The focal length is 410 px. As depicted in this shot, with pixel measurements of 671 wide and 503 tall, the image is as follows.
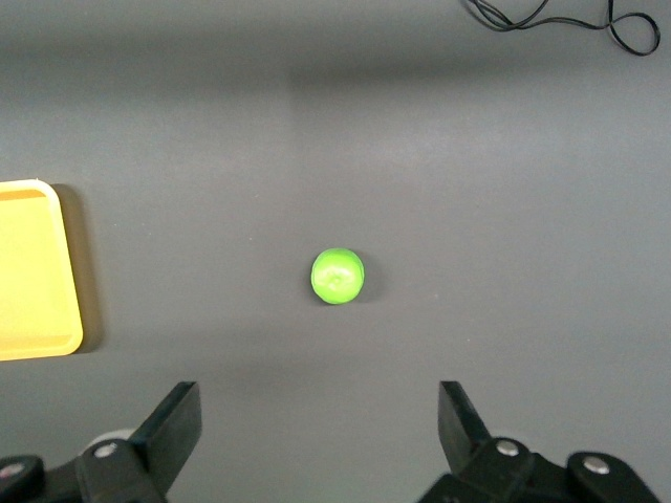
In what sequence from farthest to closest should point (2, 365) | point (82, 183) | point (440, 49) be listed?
point (2, 365) > point (82, 183) > point (440, 49)

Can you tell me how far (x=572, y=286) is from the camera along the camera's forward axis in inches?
23.94

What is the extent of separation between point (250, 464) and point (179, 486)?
0.127 metres

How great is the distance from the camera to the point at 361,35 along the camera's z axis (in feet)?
1.867

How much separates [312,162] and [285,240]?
0.399 ft

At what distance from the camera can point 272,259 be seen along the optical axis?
615 mm

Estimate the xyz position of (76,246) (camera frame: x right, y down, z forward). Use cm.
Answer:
(-40.4, -1.0, 62.0)

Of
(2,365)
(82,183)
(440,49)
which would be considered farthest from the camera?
(2,365)

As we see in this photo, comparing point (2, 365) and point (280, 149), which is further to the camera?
point (2, 365)

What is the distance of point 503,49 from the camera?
0.567 meters

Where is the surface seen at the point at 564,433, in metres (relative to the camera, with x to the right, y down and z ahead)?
(0.360, 0.287, 0.640)

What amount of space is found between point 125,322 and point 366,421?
1.354 feet

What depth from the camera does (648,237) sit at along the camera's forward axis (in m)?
0.595

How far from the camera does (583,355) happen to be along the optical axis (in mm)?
622

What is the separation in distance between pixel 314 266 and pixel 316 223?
0.241ft

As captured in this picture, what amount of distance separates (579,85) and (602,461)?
2.041 feet

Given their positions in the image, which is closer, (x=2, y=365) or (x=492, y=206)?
(x=492, y=206)

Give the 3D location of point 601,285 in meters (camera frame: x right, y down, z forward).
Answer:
(0.397, 0.049, 0.607)

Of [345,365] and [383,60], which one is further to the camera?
[345,365]

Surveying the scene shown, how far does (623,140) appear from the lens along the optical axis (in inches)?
22.77

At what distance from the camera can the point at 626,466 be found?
0.096m

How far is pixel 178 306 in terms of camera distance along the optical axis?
2.062 ft

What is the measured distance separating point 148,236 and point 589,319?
685 millimetres
